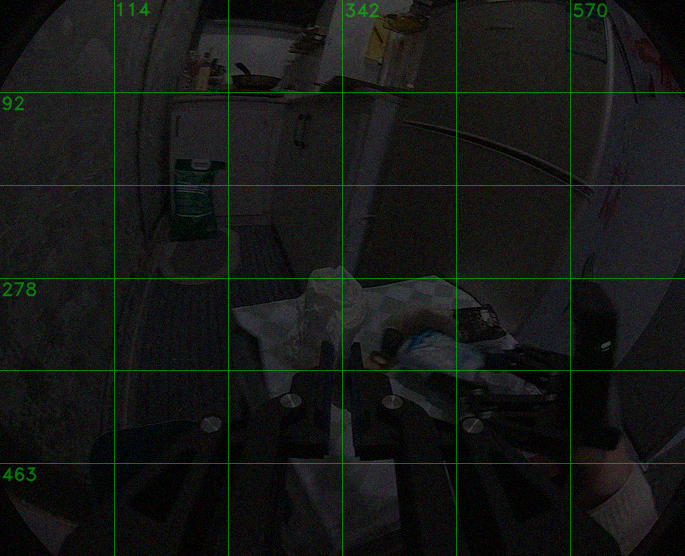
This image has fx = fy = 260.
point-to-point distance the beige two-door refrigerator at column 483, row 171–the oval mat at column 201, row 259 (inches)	45
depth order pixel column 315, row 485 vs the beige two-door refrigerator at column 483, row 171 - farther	beige two-door refrigerator at column 483, row 171
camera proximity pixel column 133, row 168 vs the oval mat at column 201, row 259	pixel column 133, row 168
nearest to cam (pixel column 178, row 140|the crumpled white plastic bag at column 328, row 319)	crumpled white plastic bag at column 328, row 319
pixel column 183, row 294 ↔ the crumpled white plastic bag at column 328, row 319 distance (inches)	37
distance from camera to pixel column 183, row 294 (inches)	35
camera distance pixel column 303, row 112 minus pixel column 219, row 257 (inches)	-10
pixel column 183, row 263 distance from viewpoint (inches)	40
